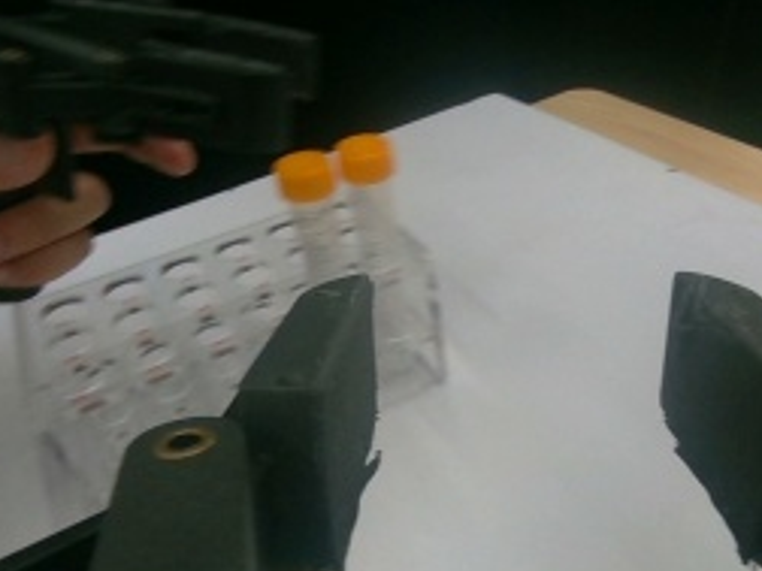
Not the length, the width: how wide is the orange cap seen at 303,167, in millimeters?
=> 19 millimeters
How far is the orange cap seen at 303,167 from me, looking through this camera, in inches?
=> 9.0 inches
